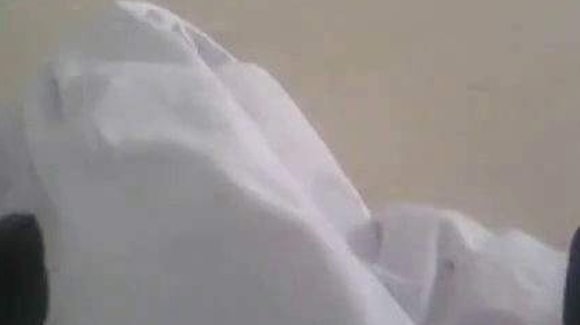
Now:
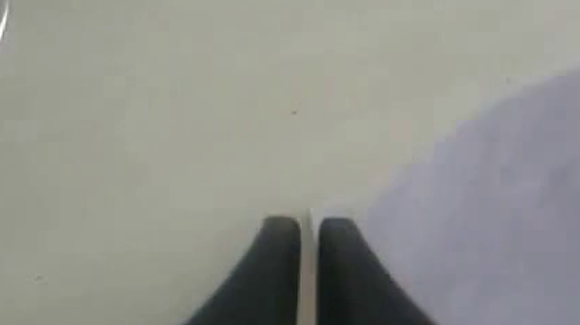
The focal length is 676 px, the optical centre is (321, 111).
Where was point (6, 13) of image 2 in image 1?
out of view
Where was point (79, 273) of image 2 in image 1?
out of view
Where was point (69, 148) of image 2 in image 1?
out of view
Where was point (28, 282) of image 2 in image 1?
out of view
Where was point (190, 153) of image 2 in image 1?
out of view
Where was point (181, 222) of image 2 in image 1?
out of view
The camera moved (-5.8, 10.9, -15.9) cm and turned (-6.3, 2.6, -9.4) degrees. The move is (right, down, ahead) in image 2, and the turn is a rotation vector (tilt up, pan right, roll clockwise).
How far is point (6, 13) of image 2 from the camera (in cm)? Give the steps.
Match in image 1: out of view, so can't triangulate
Depth ≈ 42.1 cm
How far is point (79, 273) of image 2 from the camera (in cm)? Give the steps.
Match in image 1: out of view, so can't triangulate
Depth ≈ 35.0 cm
